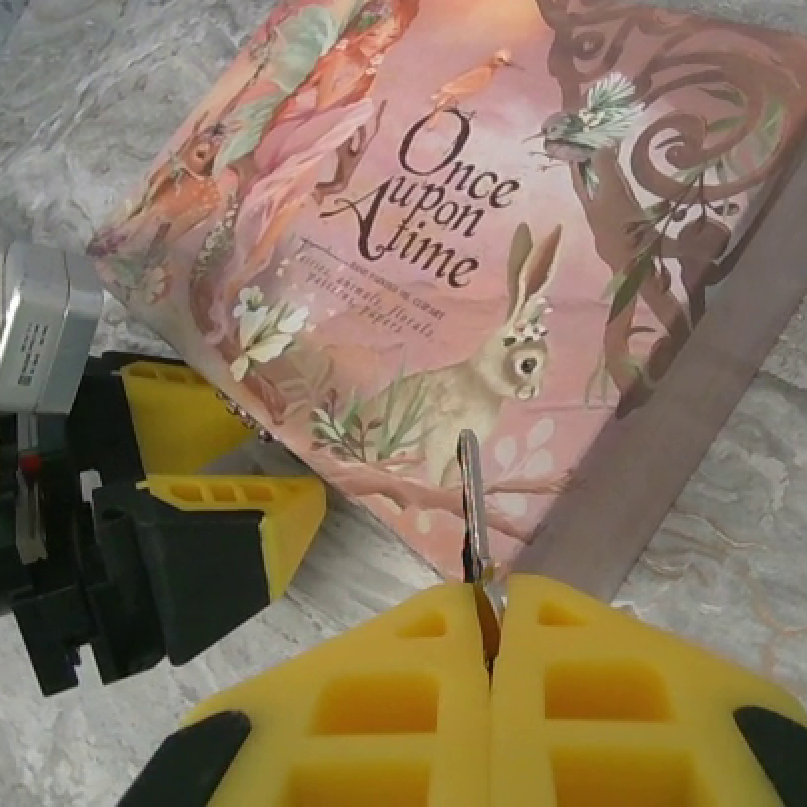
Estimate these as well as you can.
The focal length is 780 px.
the pink box, width
A. 15.2 inches B. 7.0 inches
B. 7.0 inches
Checking: how far is the pink box from my camera right now?
A. 9.3 inches B. 4.6 inches C. 18.9 inches
A. 9.3 inches
